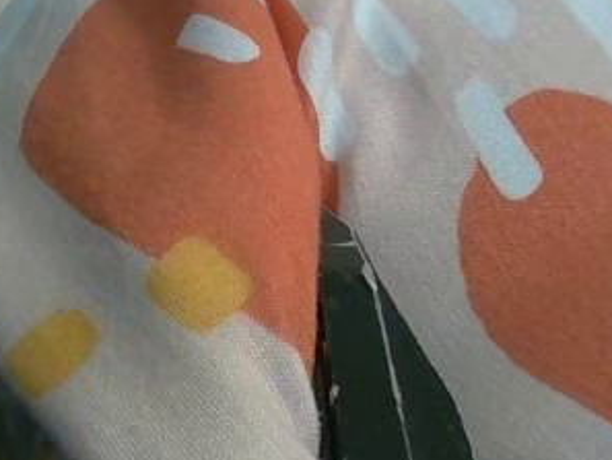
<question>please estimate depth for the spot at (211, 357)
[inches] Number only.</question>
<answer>2.8</answer>
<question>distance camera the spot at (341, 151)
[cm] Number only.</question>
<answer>10.9</answer>
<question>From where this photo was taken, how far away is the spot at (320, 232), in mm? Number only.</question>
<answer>97</answer>
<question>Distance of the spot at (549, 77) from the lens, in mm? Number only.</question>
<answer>111</answer>
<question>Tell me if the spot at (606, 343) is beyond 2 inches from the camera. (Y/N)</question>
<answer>Y</answer>
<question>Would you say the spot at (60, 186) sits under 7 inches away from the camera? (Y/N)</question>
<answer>Y</answer>
